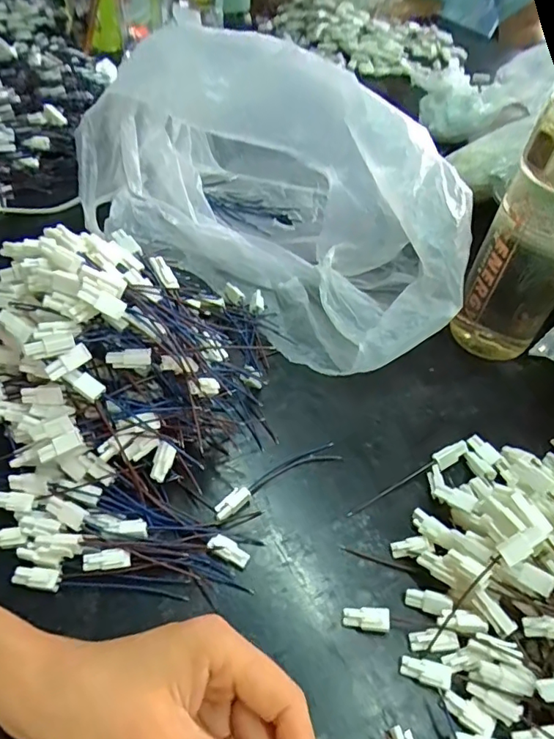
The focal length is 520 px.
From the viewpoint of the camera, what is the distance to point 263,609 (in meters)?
0.286

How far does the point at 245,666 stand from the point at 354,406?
0.679 ft

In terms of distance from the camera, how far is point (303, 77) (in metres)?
0.421

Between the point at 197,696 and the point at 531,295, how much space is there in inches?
13.70

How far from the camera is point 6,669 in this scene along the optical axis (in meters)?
0.211

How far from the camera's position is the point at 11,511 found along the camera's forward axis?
29.9 cm

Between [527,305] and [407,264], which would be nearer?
[527,305]

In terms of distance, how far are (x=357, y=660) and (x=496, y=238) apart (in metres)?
0.287

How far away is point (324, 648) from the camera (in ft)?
0.903

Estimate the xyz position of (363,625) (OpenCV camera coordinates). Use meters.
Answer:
(0.046, 0.137, 0.277)

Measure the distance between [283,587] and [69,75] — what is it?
61.1cm

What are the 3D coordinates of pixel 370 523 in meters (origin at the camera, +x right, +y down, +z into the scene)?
(0.059, 0.096, 0.324)

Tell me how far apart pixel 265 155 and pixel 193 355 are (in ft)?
1.211

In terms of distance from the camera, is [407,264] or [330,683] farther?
[407,264]

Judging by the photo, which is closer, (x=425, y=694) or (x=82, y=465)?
(x=425, y=694)

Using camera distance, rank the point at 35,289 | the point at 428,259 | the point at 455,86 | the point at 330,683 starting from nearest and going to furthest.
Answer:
the point at 330,683 < the point at 35,289 < the point at 428,259 < the point at 455,86

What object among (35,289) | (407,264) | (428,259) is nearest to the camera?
(35,289)

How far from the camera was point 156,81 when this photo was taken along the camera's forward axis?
17.78 inches

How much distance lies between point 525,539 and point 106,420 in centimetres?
23.3

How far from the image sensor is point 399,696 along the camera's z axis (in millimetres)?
263

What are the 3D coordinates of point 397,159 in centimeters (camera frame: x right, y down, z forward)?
(9.2, -16.1, 39.6)

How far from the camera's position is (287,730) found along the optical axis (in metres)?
0.205

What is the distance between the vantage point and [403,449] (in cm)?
35.8
